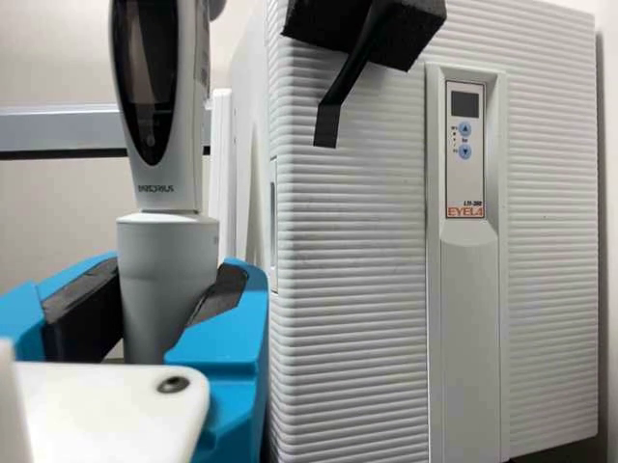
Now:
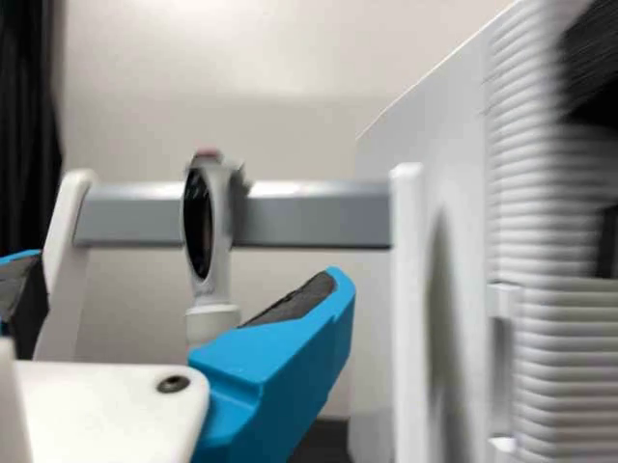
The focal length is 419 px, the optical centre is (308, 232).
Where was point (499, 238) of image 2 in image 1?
[271, 128]
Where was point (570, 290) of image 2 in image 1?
[304, 154]
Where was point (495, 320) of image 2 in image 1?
[271, 184]
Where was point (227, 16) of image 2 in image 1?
out of view
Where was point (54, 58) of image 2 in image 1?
out of view
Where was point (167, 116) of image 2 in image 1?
[52, 73]
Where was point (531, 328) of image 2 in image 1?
[282, 181]
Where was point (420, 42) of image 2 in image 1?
hidden
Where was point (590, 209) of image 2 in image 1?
[316, 102]
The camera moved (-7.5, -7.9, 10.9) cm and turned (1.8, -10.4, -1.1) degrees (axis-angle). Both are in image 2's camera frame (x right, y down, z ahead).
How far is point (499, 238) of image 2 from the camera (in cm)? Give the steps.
In image 1: (271, 128)
Lens distortion: small
With the camera's turn undone = (271, 128) rotated by (-1.8, 10.4, 1.1) degrees = (349, 142)
Disparity in x = 349 − 499 = -150 px
Pixels from centre = 349 − 308 = 41 px
Depth = (focal length × move right − pixels from centre × move ahead) / disparity = (419 × (-7.5) − 41 × 10.9) / (-150) = (-3142.5 − 446.9) / (-150) = -3589.4 / (-150) = 23.9 cm
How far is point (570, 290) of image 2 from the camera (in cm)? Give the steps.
In image 1: (304, 154)
Lens distortion: small
With the camera's turn undone = (304, 154) rotated by (-1.8, 10.4, 1.1) degrees = (382, 167)
Disparity in x = 382 − 570 = -188 px
Pixels from centre = 382 − 308 = 74 px
Depth = (focal length × move right − pixels from centre × move ahead) / disparity = (419 × (-7.5) − 74 × 10.9) / (-188) = (-3142.5 − 806.6) / (-188) = -3949.1 / (-188) = 21.0 cm
